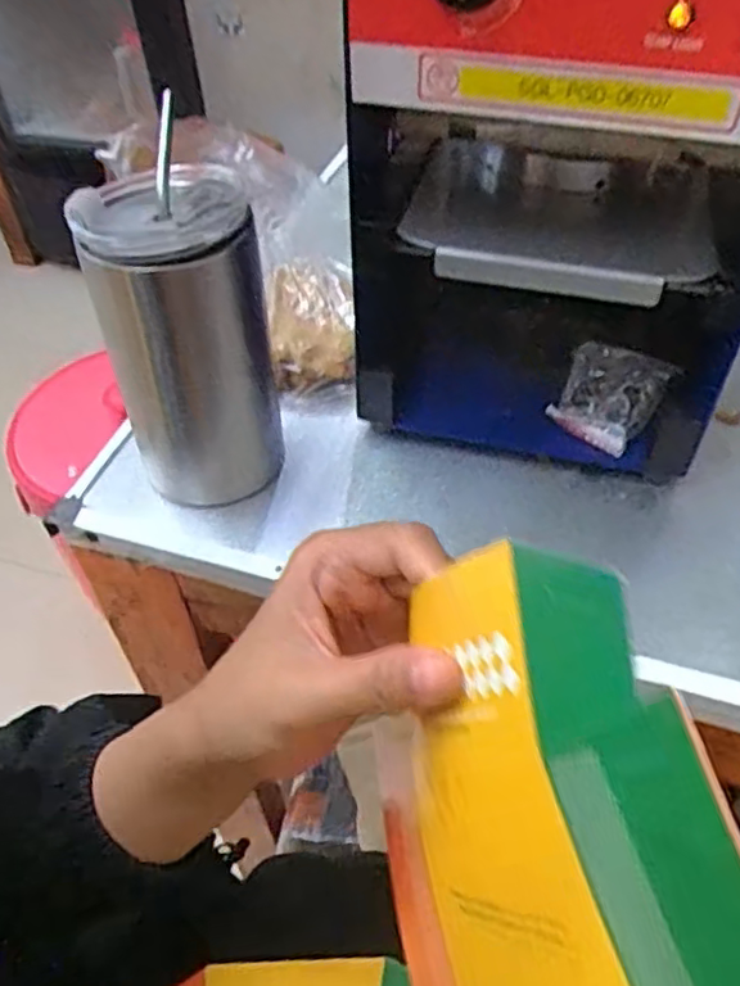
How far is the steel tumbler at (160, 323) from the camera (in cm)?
42.8
